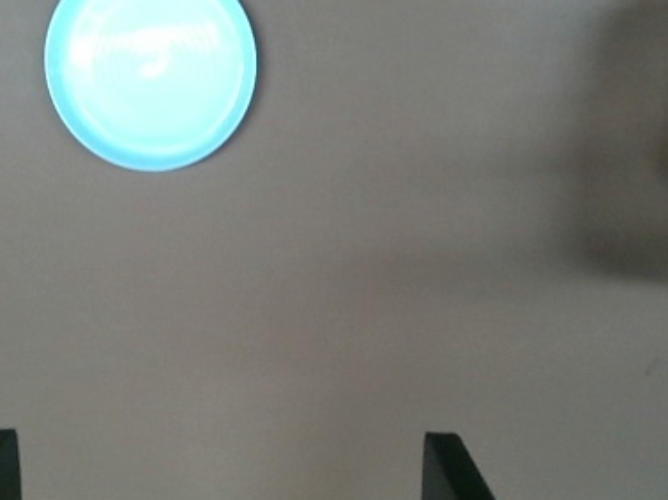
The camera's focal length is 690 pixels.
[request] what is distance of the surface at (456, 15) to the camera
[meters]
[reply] 0.592 meters.
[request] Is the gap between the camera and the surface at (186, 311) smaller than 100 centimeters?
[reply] Yes.
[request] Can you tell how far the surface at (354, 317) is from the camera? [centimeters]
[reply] 65.1 centimeters.
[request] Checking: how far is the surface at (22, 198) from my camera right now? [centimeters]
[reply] 60.7 centimeters.
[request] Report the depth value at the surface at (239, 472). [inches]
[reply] 26.9 inches.
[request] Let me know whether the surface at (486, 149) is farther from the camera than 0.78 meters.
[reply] No.
